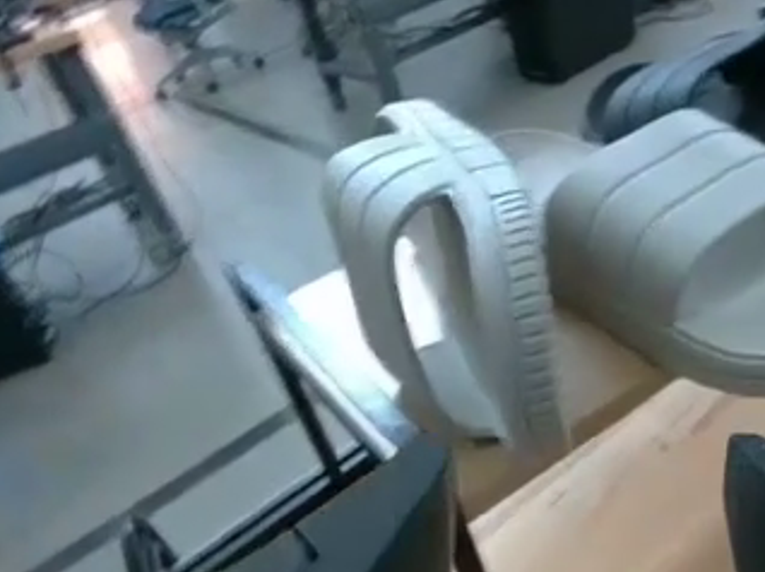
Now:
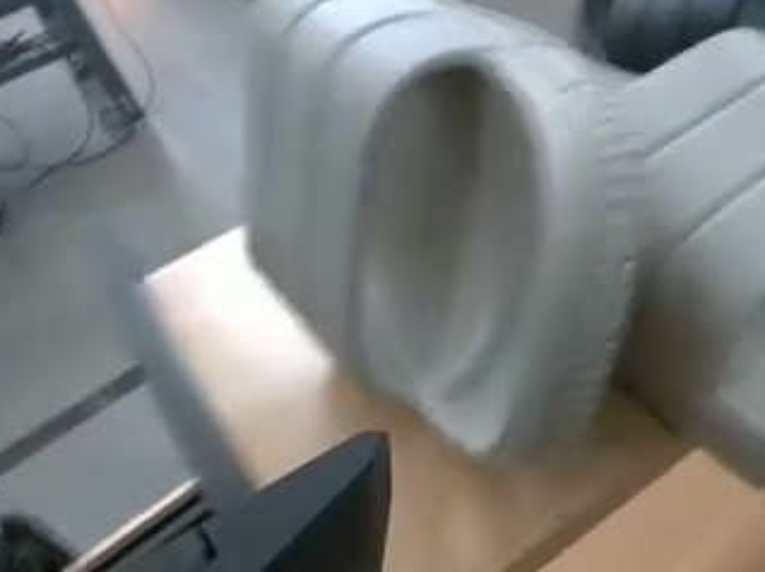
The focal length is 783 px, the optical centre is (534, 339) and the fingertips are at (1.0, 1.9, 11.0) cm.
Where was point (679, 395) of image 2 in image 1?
[650, 335]
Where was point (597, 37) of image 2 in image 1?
[598, 131]
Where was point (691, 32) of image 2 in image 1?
[656, 116]
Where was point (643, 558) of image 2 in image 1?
[643, 527]
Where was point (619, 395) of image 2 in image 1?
[616, 346]
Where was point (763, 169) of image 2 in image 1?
[694, 190]
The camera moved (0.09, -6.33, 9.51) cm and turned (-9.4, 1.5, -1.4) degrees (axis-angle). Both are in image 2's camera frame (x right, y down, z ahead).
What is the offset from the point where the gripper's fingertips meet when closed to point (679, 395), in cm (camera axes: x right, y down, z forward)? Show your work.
Match in image 1: (650, 335)
Lens distortion: small
Without the rotation = (650, 335) rotated by (9.4, -1.5, 1.4) degrees = (632, 208)
Parallax in y = 208 − 395 = -187 px
Pixels from centre = 208 − 339 = -131 px
Depth = (focal length × move down − pixels from centre × move ahead) / parallax = (783 × (-6.33) − (-131) × 9.51) / (-187) = (-4956.39 − (-1245.81)) / (-187) = -3710.58 / (-187) = 19.8 cm
Right of the camera = (x − centre x) × depth / focal length = (679 − 534) × 19.8 / 783 = 3.7 cm
Down from the camera = (y − centre y) × depth / focal length = (395 − 339) × 19.8 / 783 = 1.4 cm
From the fingertips = (right, down, depth) − fingertips = (3.7, 1.4, 19.8) − (1.0, 1.9, 11.0) = (2.7, -0.5, 8.8) cm
Between the fingers? no
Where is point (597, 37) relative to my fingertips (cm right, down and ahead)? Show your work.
Match in image 1: (598, 131)
Lens distortion: small
Without the rotation = (598, 131) rotated by (9.4, -1.5, 1.4) degrees = (588, -12)
Parallax in y = -12 − 37 = -49 px
Pixels from centre = -12 − 339 = -351 px
Depth = (focal length × move down − pixels from centre × move ahead) / parallax = (783 × (-6.33) − (-351) × 9.51) / (-49) = (-4956.39 − (-3338.01)) / (-49) = -1618.38 / (-49) = 33.0 cm
Right of the camera = (x − centre x) × depth / focal length = (597 − 534) × 33.0 / 783 = 2.7 cm
Down from the camera = (y − centre y) × depth / focal length = (37 − 339) × 33.0 / 783 = -12.7 cm
From the fingertips = (right, down, depth) − fingertips = (2.7, -12.7, 33.0) − (1.0, 1.9, 11.0) = (1.7, -14.6, 22.0) cm
Between the fingers? no
